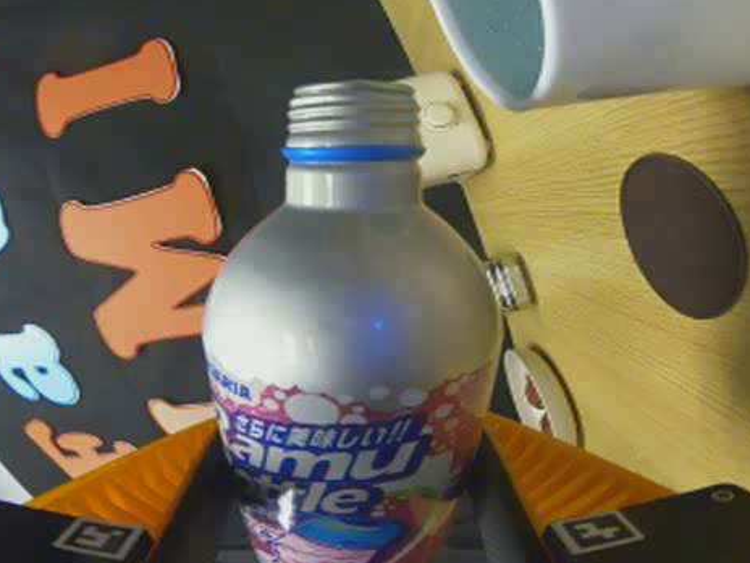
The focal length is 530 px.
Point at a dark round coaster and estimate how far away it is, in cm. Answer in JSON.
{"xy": [681, 227], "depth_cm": 21.1}
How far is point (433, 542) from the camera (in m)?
0.12
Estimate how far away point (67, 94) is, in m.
0.78
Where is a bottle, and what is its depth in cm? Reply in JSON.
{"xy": [351, 313], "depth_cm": 9.4}
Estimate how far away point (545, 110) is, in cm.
31.9
